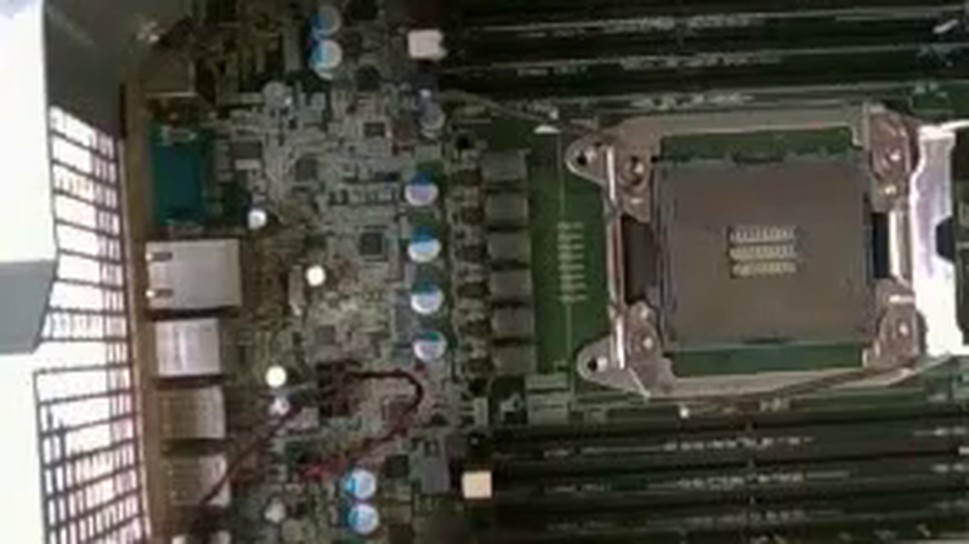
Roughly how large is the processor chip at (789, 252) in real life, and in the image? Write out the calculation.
True size ≈ 5.8 cm
Opposite edges: (659, 257), (871, 249)
Size in pixels = √((871 − 659)² + (257 − 249)²) = 212 px
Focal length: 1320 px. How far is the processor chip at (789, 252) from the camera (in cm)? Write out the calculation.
Depth = focal length × true size / size in pixels = 1320 × 5.8 / 212 = 36.1 cm
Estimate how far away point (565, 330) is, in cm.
35.6
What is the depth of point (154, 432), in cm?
33.4
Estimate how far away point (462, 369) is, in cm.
35.6
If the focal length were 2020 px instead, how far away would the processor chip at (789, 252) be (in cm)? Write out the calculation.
Depth = focal length × true size / size in pixels = 2020 × 5.8 / 212 = 55.3 cm
